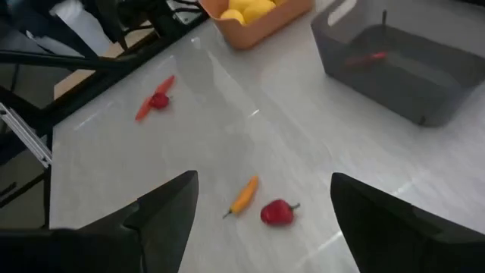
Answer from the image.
In camera coordinates, the yellow lemon-like fruit at (x=251, y=14) has a depth of 17.8 inches.
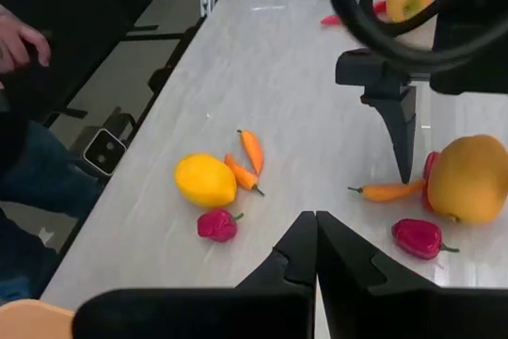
In camera coordinates, the fruit at (x=203, y=175) has a depth of 10.9 inches.
